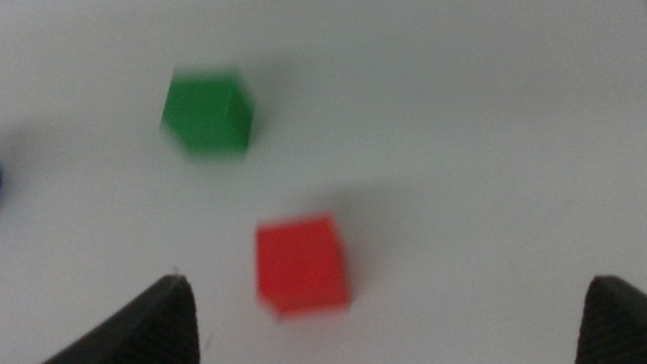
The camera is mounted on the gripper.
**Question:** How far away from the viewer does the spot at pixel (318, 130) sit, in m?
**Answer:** I'd say 0.498 m.

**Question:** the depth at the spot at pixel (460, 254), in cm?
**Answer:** Close to 43.0 cm.

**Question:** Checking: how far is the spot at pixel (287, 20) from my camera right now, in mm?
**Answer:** It's roughly 553 mm from the lens.

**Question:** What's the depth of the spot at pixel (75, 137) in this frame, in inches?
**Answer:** Maybe 20.7 in.

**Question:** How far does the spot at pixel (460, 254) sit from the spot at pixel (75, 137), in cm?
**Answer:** About 32.2 cm, straight-line.

